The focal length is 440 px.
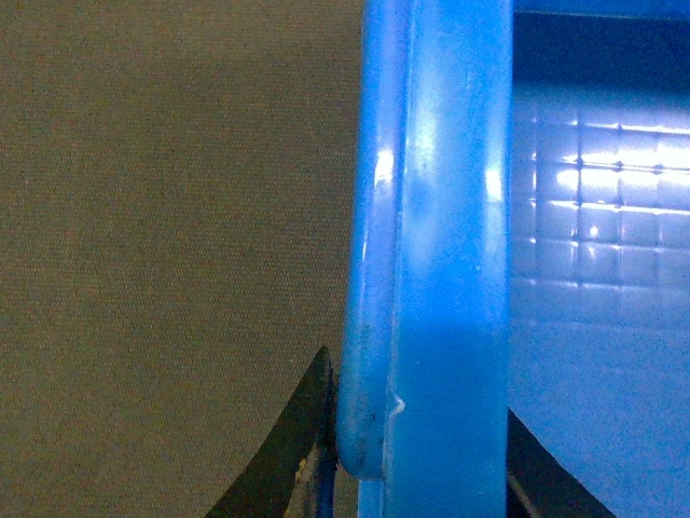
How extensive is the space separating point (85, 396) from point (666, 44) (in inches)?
13.75

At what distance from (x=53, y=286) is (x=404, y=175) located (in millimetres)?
233

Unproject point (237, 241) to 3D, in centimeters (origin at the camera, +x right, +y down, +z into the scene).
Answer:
(-6.2, -1.5, 23.2)

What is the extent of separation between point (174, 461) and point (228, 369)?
51 millimetres

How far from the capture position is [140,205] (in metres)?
0.234

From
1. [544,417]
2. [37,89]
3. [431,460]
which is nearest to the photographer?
[431,460]

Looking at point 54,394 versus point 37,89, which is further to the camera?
point 37,89

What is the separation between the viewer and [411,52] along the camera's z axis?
0.222 ft

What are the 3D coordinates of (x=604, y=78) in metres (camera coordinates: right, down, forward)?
(0.132, -0.102, 0.230)

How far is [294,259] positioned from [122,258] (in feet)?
0.300

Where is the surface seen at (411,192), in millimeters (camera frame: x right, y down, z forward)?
(8, -11, 64)

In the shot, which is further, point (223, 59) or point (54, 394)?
point (223, 59)

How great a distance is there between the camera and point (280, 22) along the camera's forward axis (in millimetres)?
252

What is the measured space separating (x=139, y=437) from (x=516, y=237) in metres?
0.216

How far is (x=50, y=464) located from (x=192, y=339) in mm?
88

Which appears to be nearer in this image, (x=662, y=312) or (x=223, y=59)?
(x=662, y=312)

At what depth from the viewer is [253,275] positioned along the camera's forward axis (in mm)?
229

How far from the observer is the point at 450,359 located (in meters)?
0.061

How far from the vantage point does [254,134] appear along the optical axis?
0.241 meters

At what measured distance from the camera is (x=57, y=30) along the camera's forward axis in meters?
0.252

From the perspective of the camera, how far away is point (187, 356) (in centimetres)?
22.4

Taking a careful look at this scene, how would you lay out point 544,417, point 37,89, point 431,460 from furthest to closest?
point 37,89 > point 544,417 > point 431,460

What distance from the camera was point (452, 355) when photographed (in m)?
0.061
